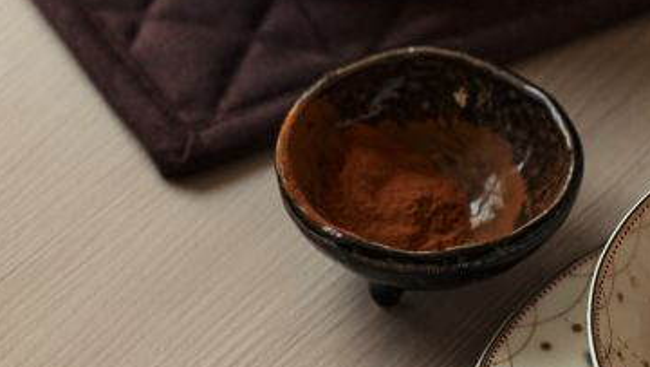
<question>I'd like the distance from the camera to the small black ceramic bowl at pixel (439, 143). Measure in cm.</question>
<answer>From the lens, the small black ceramic bowl at pixel (439, 143) is about 96.5 cm away.</answer>
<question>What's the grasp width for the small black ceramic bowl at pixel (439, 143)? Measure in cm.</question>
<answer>The breadth of the small black ceramic bowl at pixel (439, 143) is about 8.3 cm.</answer>
